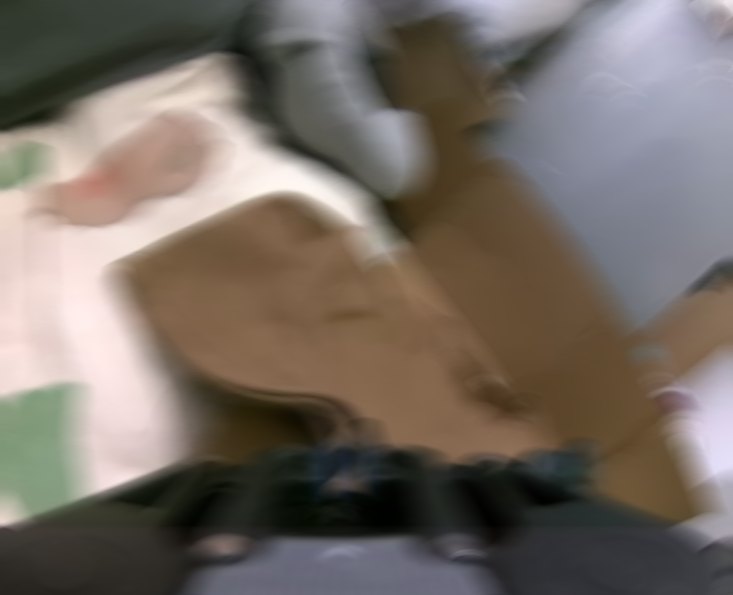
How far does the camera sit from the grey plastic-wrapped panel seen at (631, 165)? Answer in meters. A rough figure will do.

0.44 m

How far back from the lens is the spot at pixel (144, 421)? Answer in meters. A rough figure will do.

0.15 m

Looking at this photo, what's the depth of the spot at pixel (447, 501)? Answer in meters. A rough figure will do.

0.07 m

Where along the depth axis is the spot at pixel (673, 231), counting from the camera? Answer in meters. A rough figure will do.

0.45 m

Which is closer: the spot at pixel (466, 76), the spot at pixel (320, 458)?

The spot at pixel (320, 458)

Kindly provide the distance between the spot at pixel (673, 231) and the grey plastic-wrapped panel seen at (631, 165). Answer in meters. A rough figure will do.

0.12 m

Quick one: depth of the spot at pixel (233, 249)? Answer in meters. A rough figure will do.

0.22 m

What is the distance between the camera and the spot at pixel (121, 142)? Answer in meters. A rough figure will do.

0.25 m

